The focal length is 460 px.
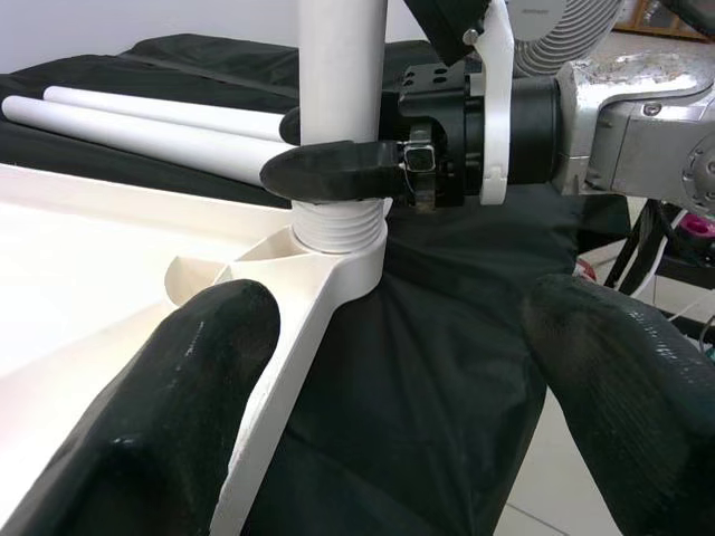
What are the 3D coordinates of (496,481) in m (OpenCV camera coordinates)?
(0.058, 0.095, 0.198)

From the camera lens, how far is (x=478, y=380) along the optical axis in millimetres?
239

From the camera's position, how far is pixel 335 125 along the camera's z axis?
21.7cm

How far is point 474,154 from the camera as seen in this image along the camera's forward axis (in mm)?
204

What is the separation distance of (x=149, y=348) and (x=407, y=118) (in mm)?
176

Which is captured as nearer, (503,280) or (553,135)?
(553,135)

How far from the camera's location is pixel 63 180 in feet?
1.03

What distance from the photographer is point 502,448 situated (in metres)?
0.21

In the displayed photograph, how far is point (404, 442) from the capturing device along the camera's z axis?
20.8cm

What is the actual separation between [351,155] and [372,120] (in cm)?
2.5

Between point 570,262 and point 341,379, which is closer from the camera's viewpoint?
point 341,379

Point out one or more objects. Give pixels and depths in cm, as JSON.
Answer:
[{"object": "threaded leg", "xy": [341, 99], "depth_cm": 21.0}]

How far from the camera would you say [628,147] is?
0.19 meters

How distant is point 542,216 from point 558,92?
0.634 ft

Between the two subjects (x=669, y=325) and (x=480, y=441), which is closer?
(x=669, y=325)

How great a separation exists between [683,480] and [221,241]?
27.2cm

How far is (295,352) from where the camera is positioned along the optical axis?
20.5 centimetres

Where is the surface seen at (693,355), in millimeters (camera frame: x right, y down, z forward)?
(47, 13, 64)
